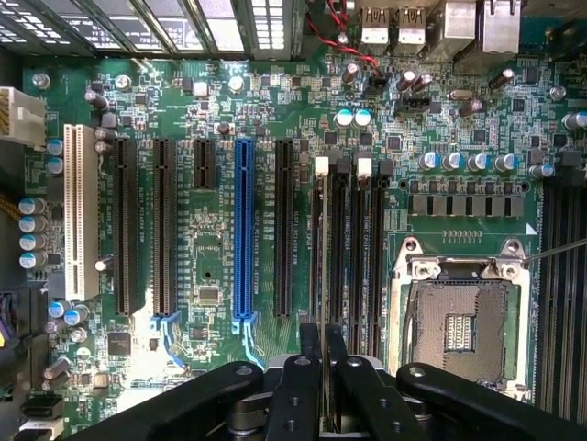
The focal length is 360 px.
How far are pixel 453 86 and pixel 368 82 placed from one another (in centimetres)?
5.0

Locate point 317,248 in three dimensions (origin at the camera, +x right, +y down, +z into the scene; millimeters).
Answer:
(13, 13, 191)

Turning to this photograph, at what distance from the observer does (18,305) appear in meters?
0.169

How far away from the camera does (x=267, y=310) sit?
0.193 meters

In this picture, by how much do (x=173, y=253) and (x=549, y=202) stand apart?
0.200 metres

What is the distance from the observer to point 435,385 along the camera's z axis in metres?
0.094

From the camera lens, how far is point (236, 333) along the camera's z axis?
0.177 m

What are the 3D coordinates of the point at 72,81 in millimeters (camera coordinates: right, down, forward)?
(-114, -74, 185)

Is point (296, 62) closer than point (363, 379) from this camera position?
No

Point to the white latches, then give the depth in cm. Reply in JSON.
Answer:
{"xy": [321, 165], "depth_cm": 17.3}

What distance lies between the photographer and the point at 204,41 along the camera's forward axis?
17.3cm

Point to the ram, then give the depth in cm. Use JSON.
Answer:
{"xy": [321, 241], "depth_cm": 19.0}

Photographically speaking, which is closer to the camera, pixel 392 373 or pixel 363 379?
pixel 363 379

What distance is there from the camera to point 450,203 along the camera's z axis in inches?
7.42

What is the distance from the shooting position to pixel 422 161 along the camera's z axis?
186 millimetres

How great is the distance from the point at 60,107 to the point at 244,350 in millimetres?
160

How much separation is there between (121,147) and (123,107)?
0.023 metres

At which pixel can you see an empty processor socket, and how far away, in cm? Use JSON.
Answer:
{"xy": [463, 322], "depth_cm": 19.4}

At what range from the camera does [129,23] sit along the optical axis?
6.14 inches
